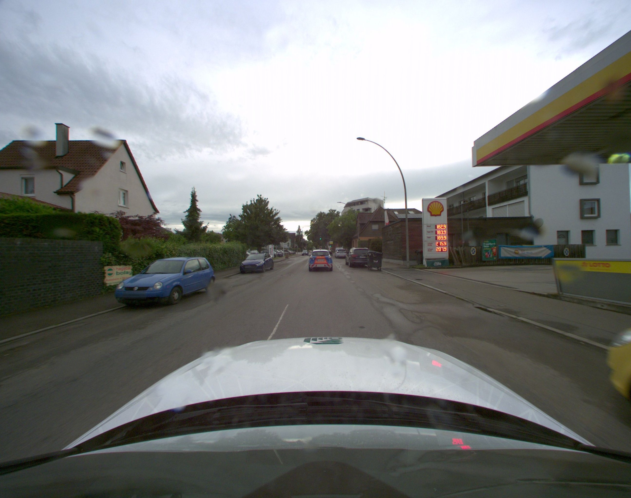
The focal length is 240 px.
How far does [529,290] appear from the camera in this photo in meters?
7.90

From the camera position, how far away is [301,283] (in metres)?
10.7

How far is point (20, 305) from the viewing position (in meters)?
6.27

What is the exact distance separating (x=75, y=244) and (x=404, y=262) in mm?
19687

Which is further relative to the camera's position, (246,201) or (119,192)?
(246,201)

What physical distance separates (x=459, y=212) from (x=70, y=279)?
35266 millimetres

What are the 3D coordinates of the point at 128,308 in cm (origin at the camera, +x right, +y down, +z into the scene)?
(-566, 180, 700)

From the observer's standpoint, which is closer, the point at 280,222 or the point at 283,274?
the point at 283,274

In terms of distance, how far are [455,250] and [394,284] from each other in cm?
957

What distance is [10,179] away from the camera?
15.6 metres

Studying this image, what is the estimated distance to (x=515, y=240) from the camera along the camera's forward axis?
19948mm

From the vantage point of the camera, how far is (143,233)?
13.2m

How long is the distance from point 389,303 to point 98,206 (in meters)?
21.5

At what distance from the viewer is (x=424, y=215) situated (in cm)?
1729

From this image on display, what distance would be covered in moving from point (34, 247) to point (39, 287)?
1.13m

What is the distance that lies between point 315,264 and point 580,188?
23.5 metres

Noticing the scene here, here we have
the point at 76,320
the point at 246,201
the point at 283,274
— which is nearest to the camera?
the point at 76,320

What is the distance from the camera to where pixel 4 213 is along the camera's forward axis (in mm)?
9639

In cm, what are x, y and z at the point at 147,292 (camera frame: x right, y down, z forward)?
(-500, 129, 685)

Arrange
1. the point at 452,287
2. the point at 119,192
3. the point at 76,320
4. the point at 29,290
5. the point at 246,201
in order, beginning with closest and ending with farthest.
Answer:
1. the point at 76,320
2. the point at 29,290
3. the point at 452,287
4. the point at 119,192
5. the point at 246,201

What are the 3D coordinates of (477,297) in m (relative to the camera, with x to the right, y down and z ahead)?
(4.99, 1.54, 7.45)

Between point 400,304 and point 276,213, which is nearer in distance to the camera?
point 400,304

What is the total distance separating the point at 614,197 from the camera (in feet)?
65.3
